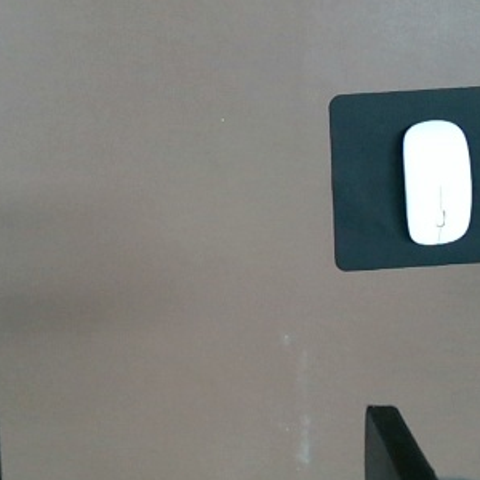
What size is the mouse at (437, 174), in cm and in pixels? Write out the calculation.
True span ≈ 11.1 cm
Edges: (434, 120), (441, 243)
Span in pixels = √((441 - 434)² + (243 - 120)²) = 123 px
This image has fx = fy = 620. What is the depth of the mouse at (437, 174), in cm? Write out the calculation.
Depth = focal length · true span / span in pixels = 620 · 11.1 / 123 = 56.0 cm
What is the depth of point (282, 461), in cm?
60.3
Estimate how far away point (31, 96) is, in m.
0.547
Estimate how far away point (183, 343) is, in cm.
58.3
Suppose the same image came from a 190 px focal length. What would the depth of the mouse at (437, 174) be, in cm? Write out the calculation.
Depth = focal length · true span / span in pixels = 190 · 11.1 / 123 = 17.1 cm
